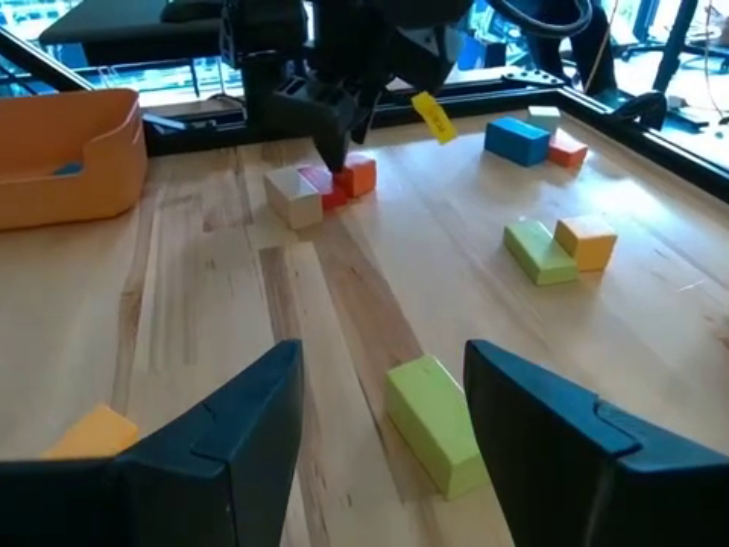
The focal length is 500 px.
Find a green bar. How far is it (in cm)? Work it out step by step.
Position in the image: (433, 423)
Opposite edges: (399, 365), (479, 484)
Apparent size = sqrt((479 - 399)**2 + (484 - 365)**2) = 143 px
Physical size ~ 6.5 cm
Depth = focal length * physical size / apparent size = 500 * 6.5 / 143 = 22.7 cm
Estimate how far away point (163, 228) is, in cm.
42.6
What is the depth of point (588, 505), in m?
0.062
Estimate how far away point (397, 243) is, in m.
0.395
